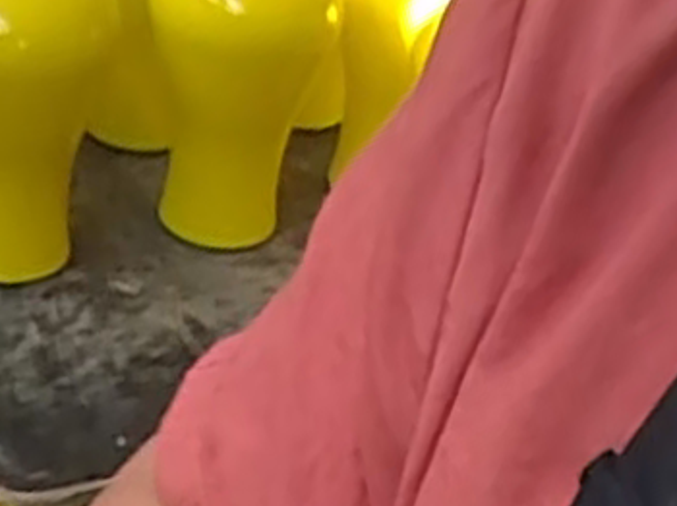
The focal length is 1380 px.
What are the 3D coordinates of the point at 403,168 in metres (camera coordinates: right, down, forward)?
(0.012, -0.016, 0.271)

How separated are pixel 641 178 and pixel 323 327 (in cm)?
9.4

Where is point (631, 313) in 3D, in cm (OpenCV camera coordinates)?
(4.9, 1.0, 23.5)

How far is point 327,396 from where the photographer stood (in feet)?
1.000

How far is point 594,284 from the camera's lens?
24.0cm

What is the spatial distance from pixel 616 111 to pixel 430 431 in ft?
0.236

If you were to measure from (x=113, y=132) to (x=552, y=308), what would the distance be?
55.5cm

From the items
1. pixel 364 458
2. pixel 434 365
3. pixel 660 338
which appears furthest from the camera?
pixel 364 458

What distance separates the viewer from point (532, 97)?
25.2 centimetres

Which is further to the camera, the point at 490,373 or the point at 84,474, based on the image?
the point at 84,474

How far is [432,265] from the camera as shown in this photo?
0.874 ft

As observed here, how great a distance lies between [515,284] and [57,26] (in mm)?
443

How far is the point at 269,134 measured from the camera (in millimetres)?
766

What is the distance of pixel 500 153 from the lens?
0.838 feet

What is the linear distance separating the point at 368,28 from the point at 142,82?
13.1cm

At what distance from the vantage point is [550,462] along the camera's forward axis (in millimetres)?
243

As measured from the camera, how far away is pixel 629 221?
23.7 cm

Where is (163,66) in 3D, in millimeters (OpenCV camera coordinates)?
(-93, -99, 732)

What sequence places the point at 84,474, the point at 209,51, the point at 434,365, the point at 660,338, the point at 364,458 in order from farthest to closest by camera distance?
1. the point at 209,51
2. the point at 84,474
3. the point at 364,458
4. the point at 434,365
5. the point at 660,338

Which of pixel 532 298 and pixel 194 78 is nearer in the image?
pixel 532 298

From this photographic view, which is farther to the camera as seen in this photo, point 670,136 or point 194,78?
point 194,78

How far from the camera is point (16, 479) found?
60.1 cm

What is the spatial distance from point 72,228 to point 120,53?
138mm
